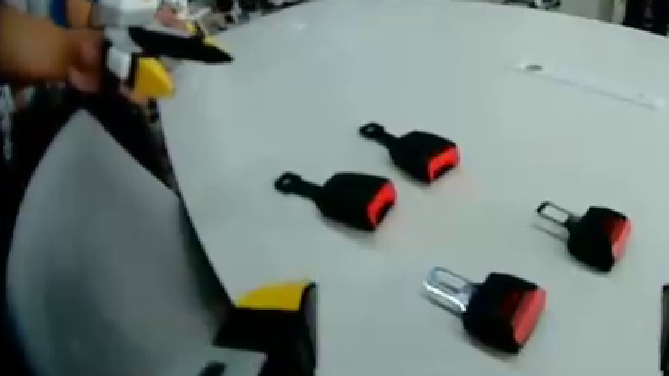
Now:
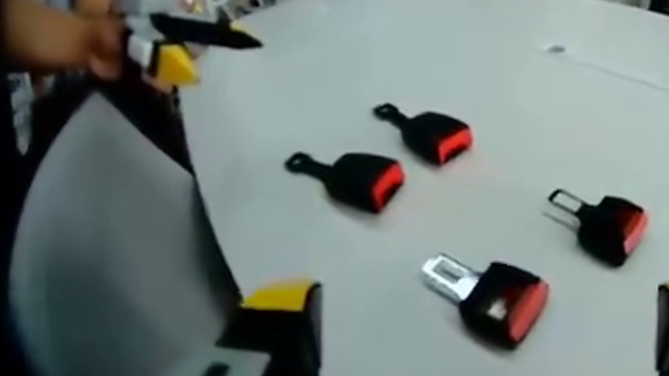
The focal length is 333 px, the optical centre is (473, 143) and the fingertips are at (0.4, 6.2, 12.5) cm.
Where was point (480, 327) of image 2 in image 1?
[483, 334]
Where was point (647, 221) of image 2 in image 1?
[631, 227]
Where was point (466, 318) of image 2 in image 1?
[468, 327]
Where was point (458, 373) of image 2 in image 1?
out of view
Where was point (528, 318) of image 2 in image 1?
[528, 324]
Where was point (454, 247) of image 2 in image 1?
[449, 261]
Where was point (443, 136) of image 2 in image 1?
[431, 154]
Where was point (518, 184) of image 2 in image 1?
[506, 199]
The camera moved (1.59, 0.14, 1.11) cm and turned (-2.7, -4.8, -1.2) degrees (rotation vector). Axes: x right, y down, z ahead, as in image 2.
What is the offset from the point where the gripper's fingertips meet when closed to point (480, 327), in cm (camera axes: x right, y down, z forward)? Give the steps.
Same point in image 1: (483, 334)
Lens distortion: noticeable, but triangulation still works here
Corrected for the turn = (483, 334) rotated by (2.7, 4.8, 1.2) degrees = (507, 315)
Disparity in x = 507 - 480 = 27 px
Pixels from centre = 507 - 473 = 34 px
Depth = (focal length · move right - pixels from centre · move ahead) / disparity = (333 · 1.59 - 34 · 1.11) / 27 = (529.47 - 37.74) / 27 = 491.73 / 27 = 18.2 cm
Right of the camera ≈ 0.5 cm
Down from the camera ≈ 11.3 cm
Offset = (right, down, depth) - fingertips = (0.5, 11.3, 18.2) - (0.4, 6.2, 12.5) = (0.1, 5.1, 5.7) cm
If I closed now, would that point be between the fingertips? no
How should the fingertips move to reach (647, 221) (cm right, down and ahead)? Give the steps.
Same point in image 1: (631, 227)
Lens distortion: too large to triangulate
Depth by eye ≈ 24.3 cm
Right of the camera ≈ 14.5 cm
Down from the camera ≈ 6.4 cm
Offset = (right, down, depth) - fingertips = (14.5, 6.4, 24.3) - (0.4, 6.2, 12.5) = (14.1, 0.2, 11.8) cm
If I closed now, would that point be between the fingertips? no
